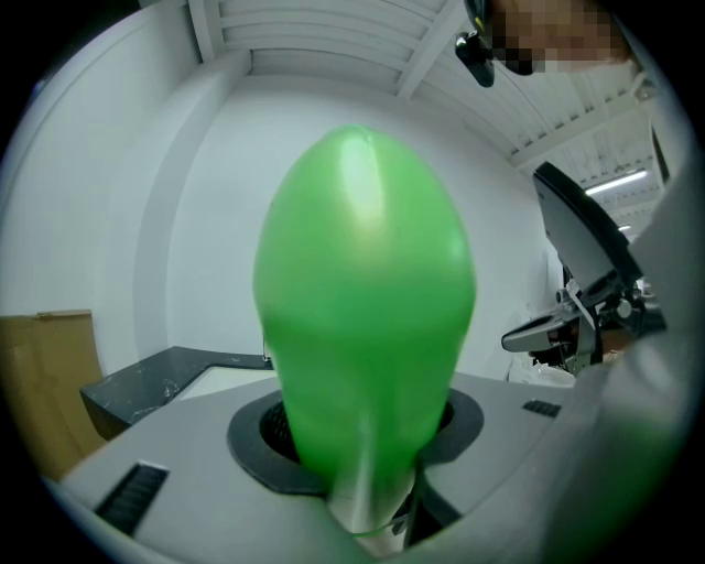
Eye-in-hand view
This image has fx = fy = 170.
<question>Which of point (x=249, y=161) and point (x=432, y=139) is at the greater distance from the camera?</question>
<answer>Point (x=432, y=139)</answer>
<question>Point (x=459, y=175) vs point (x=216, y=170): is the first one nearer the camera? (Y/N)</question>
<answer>N</answer>
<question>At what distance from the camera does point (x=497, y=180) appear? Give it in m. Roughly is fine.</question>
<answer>1.17 m</answer>
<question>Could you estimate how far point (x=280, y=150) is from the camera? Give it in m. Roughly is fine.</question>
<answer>0.66 m</answer>
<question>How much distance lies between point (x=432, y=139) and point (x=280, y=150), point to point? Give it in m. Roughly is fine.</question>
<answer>1.06 m</answer>
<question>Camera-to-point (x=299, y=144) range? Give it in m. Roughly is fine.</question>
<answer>0.69 m</answer>
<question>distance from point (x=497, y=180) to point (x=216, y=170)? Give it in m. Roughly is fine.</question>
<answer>2.19 m</answer>
